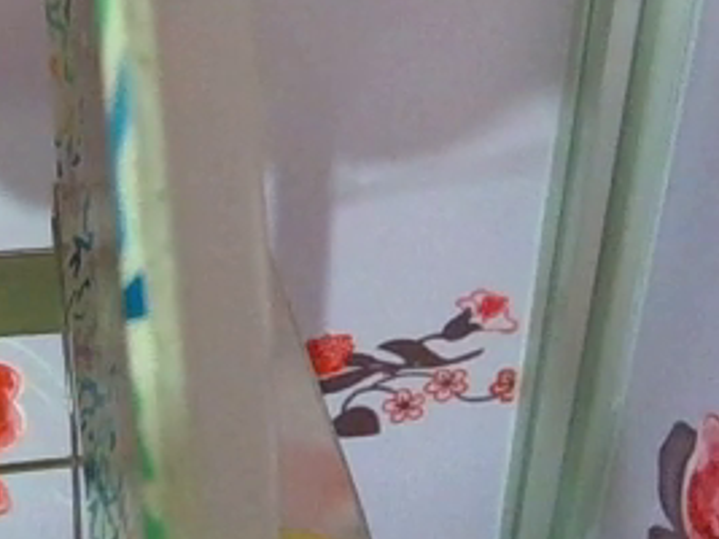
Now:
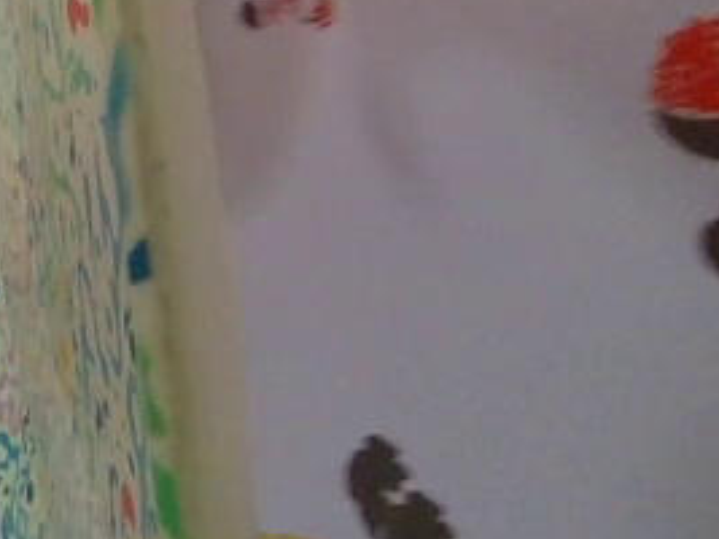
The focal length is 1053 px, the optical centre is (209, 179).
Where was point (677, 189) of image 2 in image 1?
out of view
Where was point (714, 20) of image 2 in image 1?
out of view
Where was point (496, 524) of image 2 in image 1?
out of view
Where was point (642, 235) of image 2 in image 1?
out of view
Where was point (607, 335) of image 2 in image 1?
out of view
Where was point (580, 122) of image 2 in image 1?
out of view
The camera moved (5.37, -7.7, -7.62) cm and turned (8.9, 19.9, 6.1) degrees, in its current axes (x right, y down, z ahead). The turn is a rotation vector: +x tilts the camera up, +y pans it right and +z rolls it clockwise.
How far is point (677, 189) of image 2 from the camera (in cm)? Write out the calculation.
Same point in image 1: out of view, so can't triangulate
Estimated depth ≈ 25.0 cm
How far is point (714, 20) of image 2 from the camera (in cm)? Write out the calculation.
Same point in image 1: out of view, so can't triangulate
Estimated depth ≈ 23.5 cm
